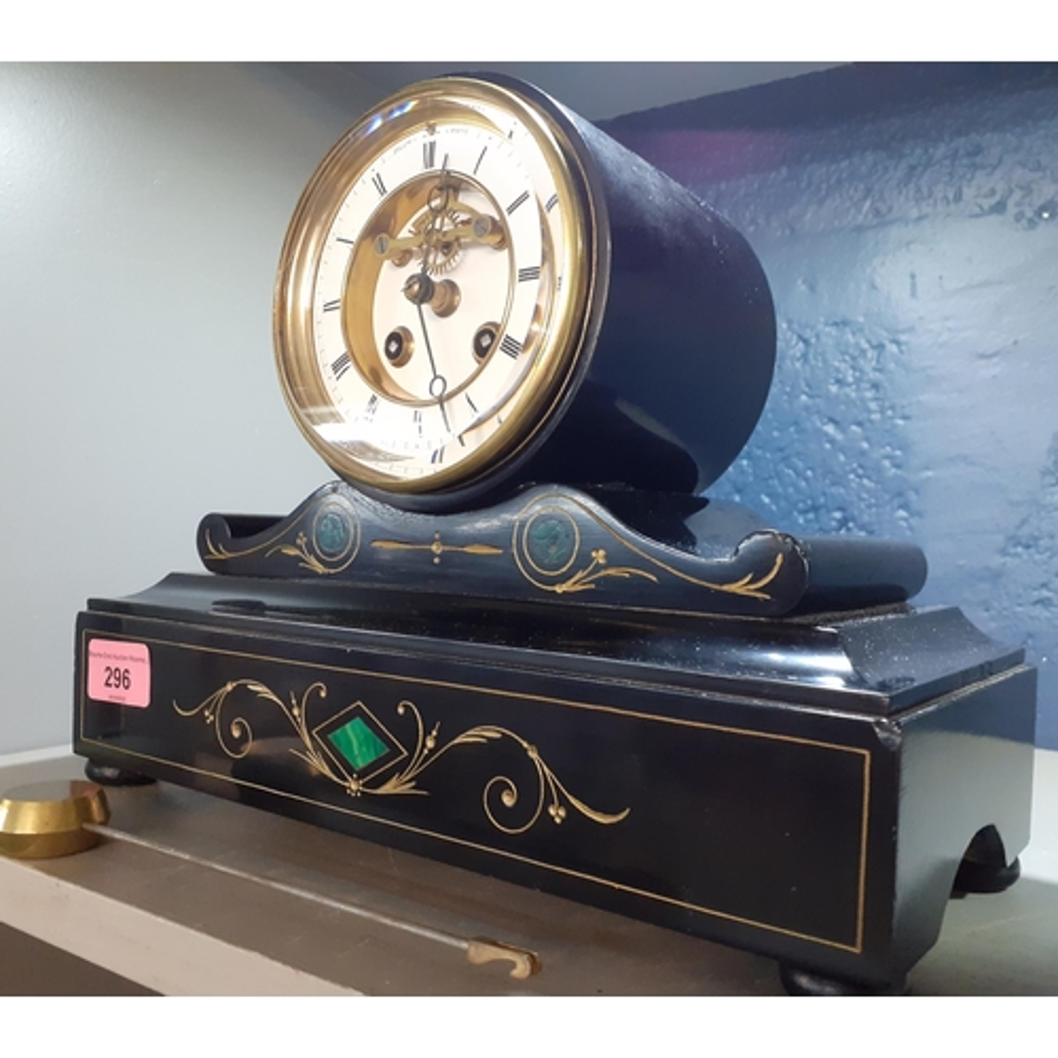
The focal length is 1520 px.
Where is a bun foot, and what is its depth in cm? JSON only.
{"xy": [830, 984], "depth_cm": 41.3}
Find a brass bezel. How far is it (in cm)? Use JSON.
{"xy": [549, 337], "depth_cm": 48.5}
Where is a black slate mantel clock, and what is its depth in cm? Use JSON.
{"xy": [566, 576], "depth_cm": 48.4}
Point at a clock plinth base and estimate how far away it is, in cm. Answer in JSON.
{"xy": [599, 750], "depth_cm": 43.9}
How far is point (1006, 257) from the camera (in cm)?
65.1
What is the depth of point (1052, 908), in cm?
49.6
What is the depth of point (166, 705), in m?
0.550
